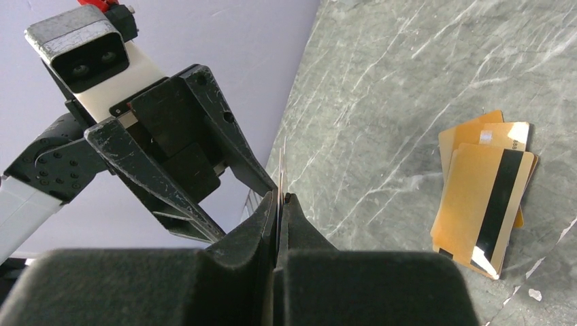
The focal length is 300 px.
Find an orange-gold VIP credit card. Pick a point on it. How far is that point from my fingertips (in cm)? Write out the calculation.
Where the fingertips would meet: at (282, 198), depth: about 14.9 cm
Orange-gold VIP credit card: at (489, 174), depth: about 20.9 cm
Forward = object depth - fingertip depth = 20.9 - 14.9 = 6.0 cm
Right of the fingertips: about 14.5 cm
Down from the fingertips: about -0.9 cm
Total distance = sqrt(forward^2 + right^2 + down^2) = sqrt(6.0^2 + 14.5^2 + (-0.9)^2) = 15.7 cm
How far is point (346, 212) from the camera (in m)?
0.37
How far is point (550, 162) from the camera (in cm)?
18.1
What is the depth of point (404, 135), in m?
0.30
